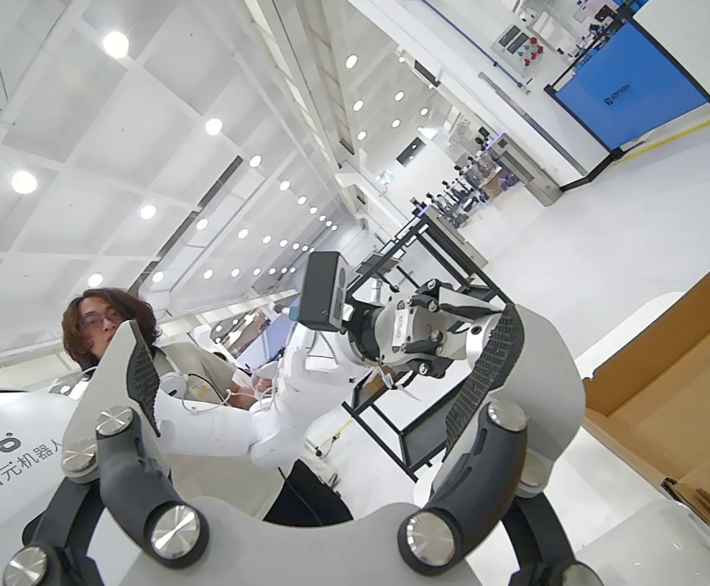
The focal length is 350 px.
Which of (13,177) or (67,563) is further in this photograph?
(13,177)

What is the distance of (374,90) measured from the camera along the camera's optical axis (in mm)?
5498

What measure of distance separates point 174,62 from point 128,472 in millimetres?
4162

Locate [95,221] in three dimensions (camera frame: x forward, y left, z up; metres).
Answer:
(3.576, 2.884, 0.759)

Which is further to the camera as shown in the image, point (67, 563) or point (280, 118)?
point (280, 118)

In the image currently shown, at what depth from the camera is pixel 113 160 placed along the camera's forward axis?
3.30m

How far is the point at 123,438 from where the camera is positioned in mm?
74

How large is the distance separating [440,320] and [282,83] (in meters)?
4.95

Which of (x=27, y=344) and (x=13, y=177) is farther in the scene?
(x=27, y=344)

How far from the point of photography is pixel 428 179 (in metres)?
5.55

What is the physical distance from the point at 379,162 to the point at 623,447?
5911 millimetres

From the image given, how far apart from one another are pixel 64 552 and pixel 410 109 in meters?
6.37

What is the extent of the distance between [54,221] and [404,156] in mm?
4727

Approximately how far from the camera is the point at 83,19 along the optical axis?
7.727 feet

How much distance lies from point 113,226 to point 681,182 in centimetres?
519.6

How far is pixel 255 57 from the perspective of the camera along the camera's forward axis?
3.91 meters

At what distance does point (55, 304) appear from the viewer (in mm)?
3812

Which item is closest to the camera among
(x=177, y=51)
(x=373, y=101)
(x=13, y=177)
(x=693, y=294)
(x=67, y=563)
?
(x=67, y=563)

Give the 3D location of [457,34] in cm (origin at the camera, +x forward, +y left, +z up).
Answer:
(348.8, -98.0, 248.4)

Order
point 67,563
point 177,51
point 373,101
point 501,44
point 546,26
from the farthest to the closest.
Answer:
point 373,101, point 546,26, point 501,44, point 177,51, point 67,563

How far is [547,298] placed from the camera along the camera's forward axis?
8.863 ft

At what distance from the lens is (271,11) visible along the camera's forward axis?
3.33 metres

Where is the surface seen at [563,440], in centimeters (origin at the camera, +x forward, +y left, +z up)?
(8.7, -5.1, -3.7)
